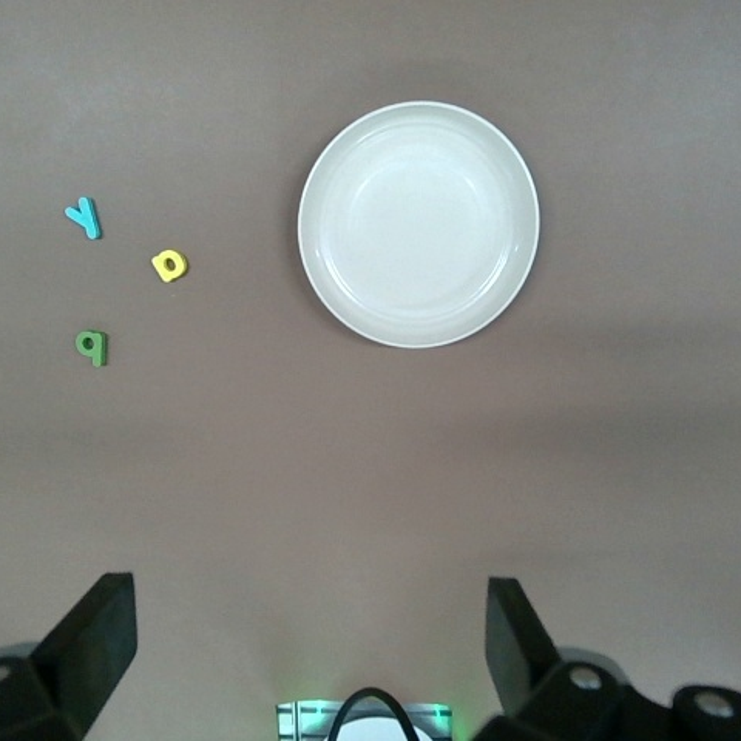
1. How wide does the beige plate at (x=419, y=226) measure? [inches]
7.8 inches
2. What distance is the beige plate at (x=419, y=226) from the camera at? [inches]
20.0 inches
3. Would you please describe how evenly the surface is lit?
Fairly even, with soft shadows
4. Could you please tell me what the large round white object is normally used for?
It is a plate, normally used for serving food.
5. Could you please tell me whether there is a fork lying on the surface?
No, there is no fork on the surface.
